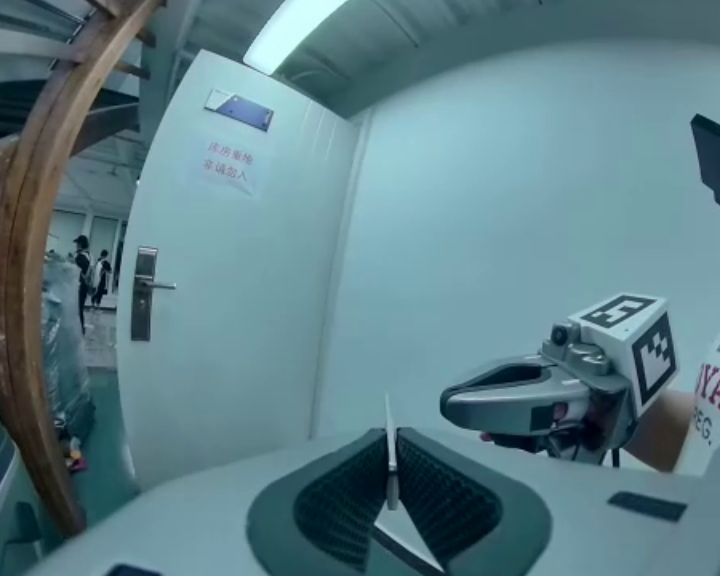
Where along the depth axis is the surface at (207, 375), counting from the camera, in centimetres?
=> 91.6 centimetres
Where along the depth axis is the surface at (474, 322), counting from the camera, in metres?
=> 0.764 metres
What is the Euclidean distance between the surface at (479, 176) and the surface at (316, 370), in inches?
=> 46.9 inches
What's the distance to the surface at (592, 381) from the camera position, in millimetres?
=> 119 millimetres
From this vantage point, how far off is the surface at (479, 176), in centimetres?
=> 82.6 centimetres
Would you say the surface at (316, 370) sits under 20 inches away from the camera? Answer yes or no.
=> No
